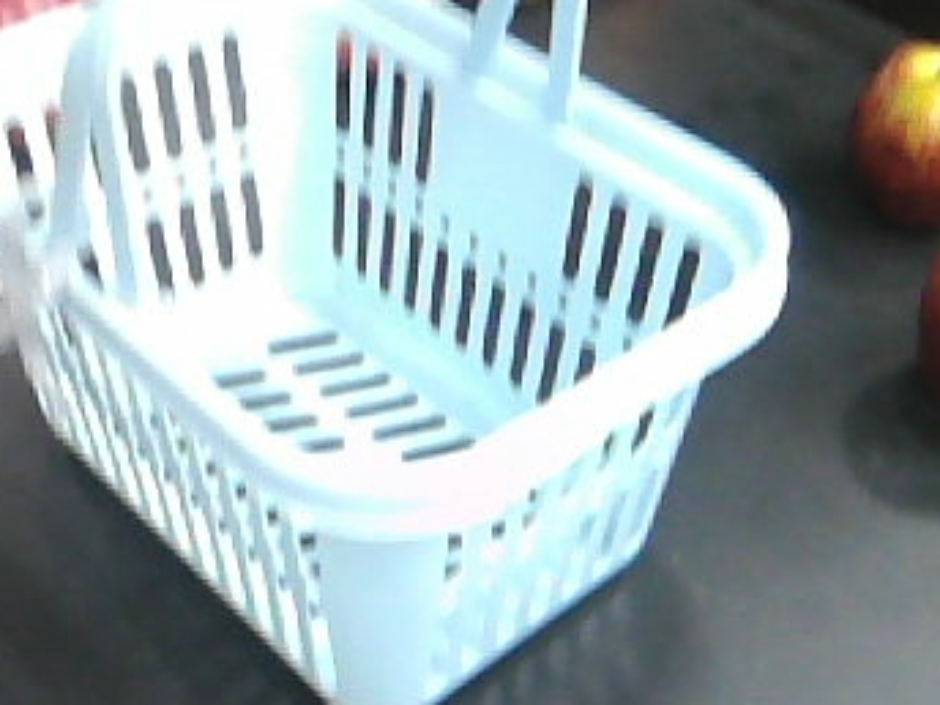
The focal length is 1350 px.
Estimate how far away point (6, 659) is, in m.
0.490
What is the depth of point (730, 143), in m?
0.712
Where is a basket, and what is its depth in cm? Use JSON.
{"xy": [474, 586], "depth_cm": 42.0}
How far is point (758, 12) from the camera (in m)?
0.807
